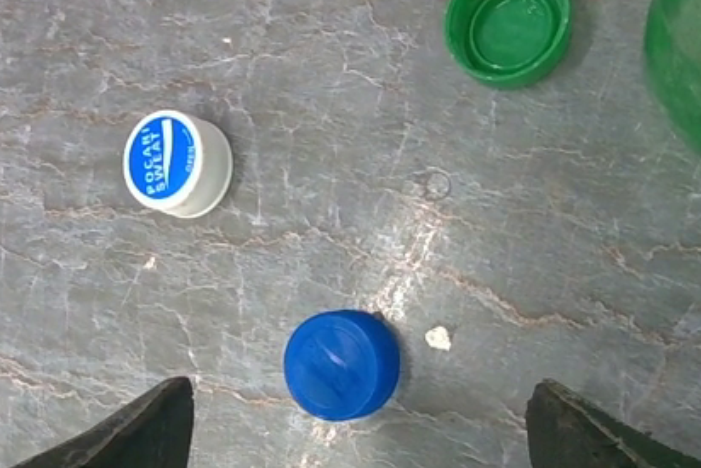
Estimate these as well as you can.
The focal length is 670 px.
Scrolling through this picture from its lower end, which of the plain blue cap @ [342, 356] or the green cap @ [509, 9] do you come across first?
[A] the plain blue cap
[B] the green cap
A
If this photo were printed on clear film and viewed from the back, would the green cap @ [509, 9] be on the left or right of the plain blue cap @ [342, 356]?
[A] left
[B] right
A
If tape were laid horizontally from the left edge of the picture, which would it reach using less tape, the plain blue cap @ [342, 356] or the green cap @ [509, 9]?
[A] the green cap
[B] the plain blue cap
B
